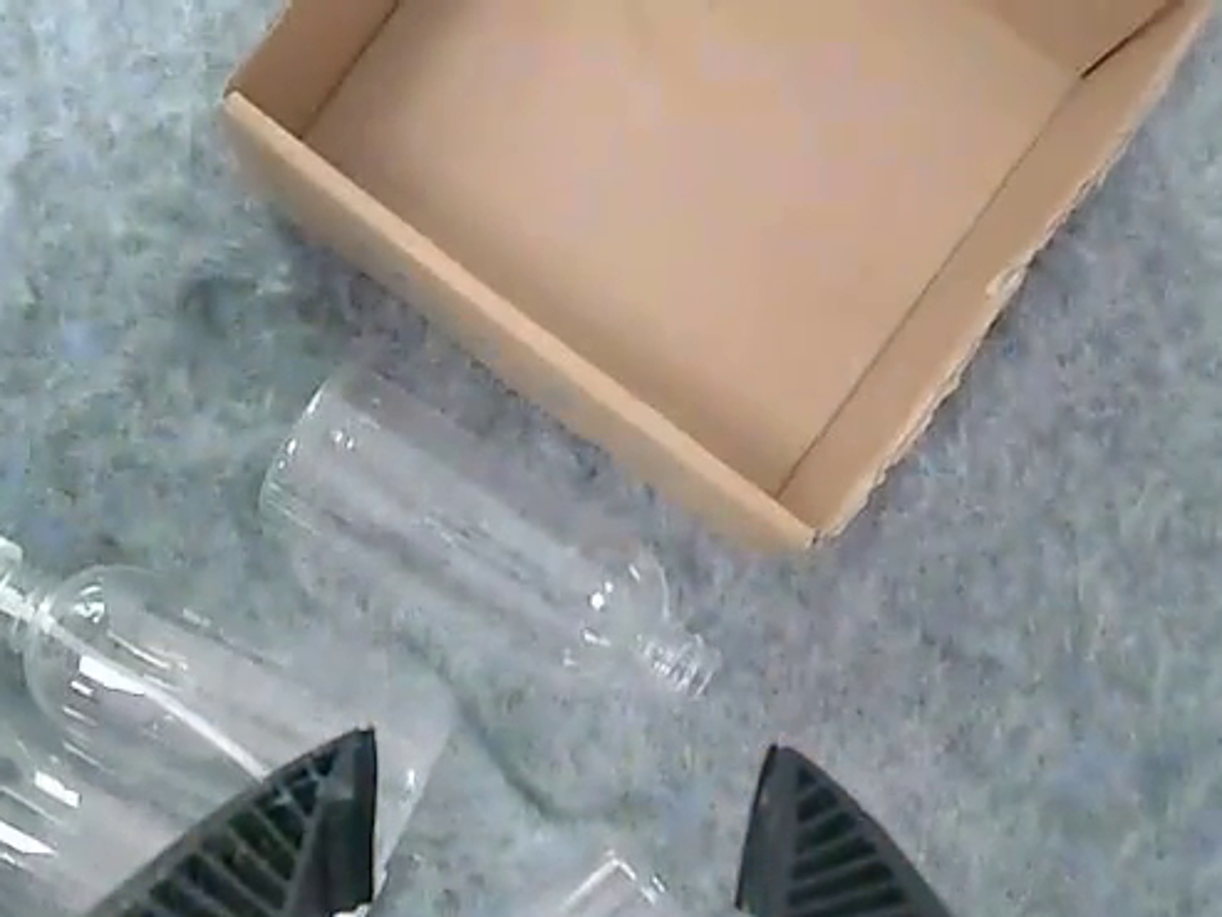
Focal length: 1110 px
- Which image half, left or right, should the arm drop a lid in so it shares a side with the bottle at <397, 516>?
a) right
b) left
- b
- With pixel columns counted from the left edge, is the bottle at <397, 516>'s column minus the centre column negative or positive?
a) negative
b) positive
- a
